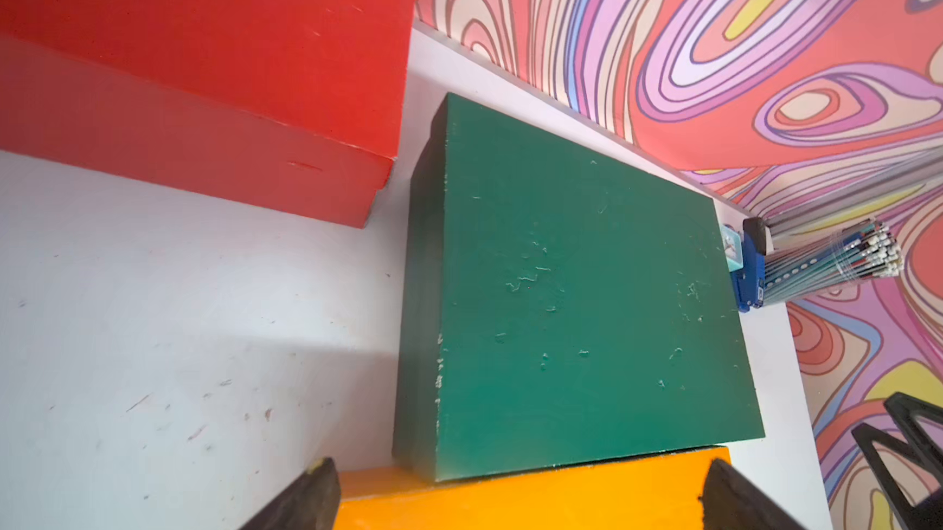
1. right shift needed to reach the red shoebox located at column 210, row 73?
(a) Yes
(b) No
b
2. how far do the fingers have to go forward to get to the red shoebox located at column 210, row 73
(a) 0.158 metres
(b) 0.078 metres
a
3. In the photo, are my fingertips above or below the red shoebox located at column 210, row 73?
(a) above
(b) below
b
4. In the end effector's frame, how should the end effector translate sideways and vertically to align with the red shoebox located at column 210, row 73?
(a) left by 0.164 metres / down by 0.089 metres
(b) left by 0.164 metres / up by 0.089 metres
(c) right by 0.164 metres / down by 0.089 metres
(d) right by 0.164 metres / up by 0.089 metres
b
